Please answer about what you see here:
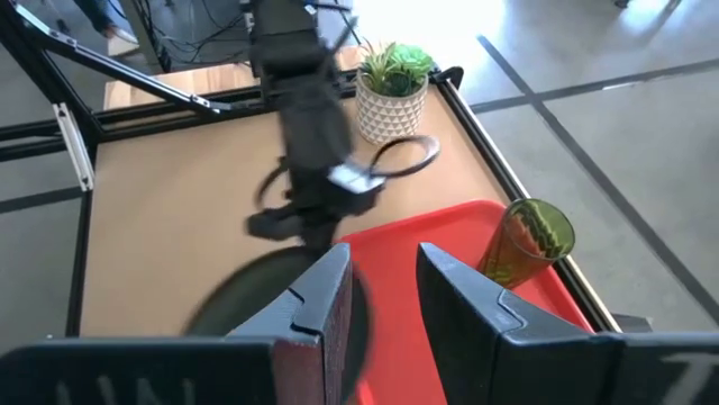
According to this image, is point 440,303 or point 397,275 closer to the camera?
point 440,303

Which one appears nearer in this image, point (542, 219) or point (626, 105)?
point (542, 219)

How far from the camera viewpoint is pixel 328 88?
34.5cm

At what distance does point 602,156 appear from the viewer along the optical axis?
1.970 metres

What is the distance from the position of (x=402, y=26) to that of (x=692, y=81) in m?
1.964

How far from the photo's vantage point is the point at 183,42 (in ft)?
6.939

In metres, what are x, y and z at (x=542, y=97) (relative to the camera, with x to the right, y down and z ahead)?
(1.144, -0.642, 2.242)

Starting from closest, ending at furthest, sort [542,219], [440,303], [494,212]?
[440,303] < [542,219] < [494,212]

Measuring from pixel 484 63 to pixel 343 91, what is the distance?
194.4 centimetres

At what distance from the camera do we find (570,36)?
2664mm

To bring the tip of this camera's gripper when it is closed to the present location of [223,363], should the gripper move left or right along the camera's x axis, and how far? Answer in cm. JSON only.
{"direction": "left", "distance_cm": 2.3}

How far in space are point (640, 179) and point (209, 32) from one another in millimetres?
2546

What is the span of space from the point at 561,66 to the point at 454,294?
2882 mm

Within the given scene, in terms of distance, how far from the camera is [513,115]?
213.0cm

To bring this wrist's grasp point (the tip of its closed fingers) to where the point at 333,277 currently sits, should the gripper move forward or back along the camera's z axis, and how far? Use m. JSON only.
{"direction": "back", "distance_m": 0.028}

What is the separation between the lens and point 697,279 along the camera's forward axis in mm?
1578

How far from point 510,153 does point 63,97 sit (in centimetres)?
187.0

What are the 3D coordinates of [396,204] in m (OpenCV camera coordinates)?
(0.072, 0.004, 0.669)

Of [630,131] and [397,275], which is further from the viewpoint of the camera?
[630,131]

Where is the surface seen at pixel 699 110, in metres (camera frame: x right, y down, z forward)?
(2.118, -0.560, 2.240)

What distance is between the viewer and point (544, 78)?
7.743 ft

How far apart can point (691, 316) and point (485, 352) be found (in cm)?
200.1

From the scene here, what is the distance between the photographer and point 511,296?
0.236ft

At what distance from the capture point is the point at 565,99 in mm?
2238

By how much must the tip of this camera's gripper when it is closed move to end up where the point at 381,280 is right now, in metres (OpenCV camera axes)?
(0.029, 0.106, 0.471)

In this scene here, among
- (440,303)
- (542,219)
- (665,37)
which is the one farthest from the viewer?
(665,37)

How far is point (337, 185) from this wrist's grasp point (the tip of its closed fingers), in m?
0.291
